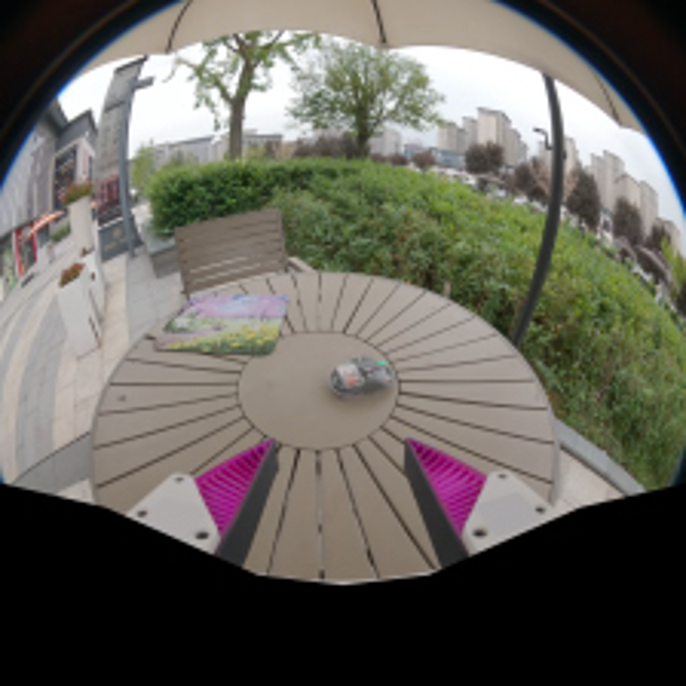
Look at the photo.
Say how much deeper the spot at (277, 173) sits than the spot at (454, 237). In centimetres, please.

approximately 142 cm

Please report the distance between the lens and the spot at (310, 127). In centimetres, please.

approximately 463 cm

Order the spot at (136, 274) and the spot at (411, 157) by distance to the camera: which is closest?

the spot at (136, 274)

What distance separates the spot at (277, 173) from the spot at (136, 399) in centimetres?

approximately 390 cm

